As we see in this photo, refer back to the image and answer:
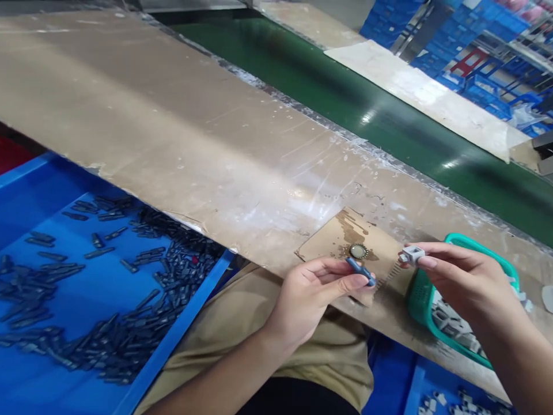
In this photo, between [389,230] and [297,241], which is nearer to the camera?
[297,241]

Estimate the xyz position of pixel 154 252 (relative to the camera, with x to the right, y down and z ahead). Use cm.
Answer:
(-26.6, 13.3, 44.8)

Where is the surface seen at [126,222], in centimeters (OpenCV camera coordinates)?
(-33.5, 4.3, 46.5)

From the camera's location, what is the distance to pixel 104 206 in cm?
47.3

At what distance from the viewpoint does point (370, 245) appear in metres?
0.30

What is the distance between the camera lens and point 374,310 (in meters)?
0.25

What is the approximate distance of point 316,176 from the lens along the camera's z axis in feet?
1.15

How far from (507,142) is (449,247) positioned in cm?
97.7

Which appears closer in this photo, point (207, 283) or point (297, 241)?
point (297, 241)

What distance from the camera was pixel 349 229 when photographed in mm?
304

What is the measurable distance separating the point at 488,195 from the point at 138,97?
859 millimetres

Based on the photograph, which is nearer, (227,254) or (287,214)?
(287,214)

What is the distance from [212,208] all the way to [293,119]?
12.65 inches

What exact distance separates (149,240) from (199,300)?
232mm

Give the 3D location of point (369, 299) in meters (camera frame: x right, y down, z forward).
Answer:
(0.134, 0.174, 0.248)

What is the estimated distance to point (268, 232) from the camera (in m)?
0.28

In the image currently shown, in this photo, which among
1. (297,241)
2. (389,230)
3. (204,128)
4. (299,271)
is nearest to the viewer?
(299,271)

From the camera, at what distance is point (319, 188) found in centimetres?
33.8

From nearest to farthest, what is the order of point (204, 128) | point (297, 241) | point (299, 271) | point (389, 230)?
1. point (299, 271)
2. point (297, 241)
3. point (389, 230)
4. point (204, 128)

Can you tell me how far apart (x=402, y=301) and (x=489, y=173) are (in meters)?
0.61

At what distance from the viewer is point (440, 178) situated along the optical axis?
1.375 feet

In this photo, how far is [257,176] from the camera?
0.33 meters

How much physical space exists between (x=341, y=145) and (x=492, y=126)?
84.6cm
